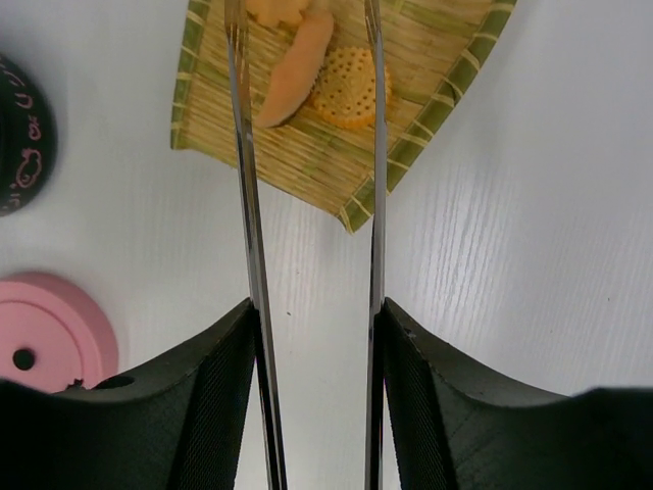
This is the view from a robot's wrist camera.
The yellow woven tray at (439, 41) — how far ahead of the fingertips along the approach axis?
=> The yellow woven tray at (439, 41): 15.8 cm.
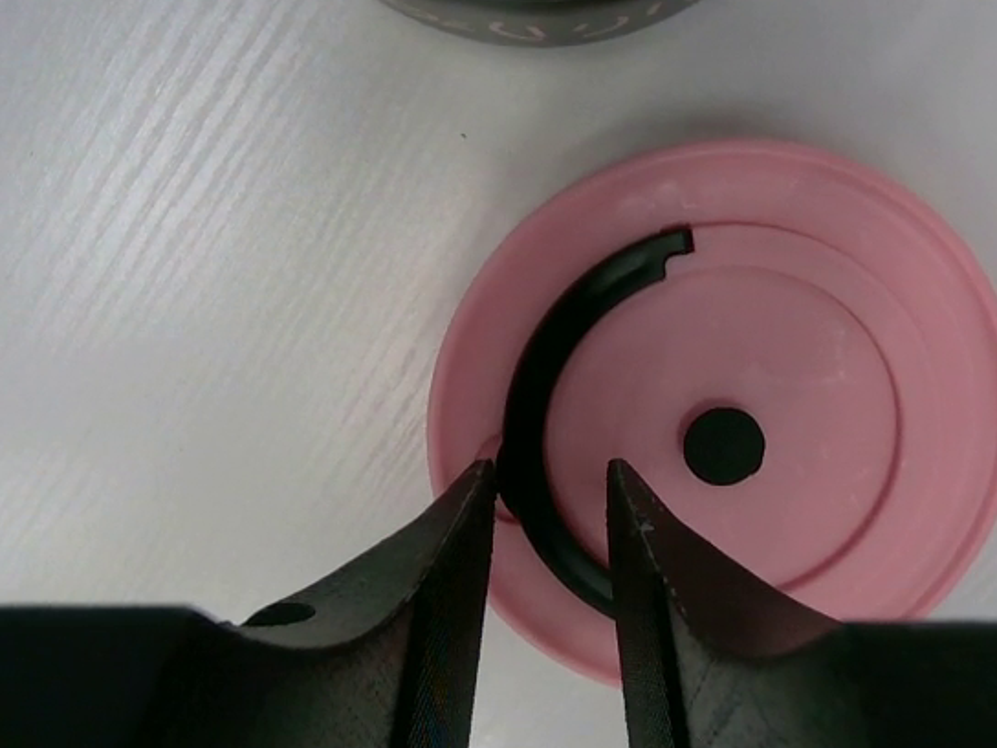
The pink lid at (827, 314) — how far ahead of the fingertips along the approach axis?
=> The pink lid at (827, 314): 2.3 cm.
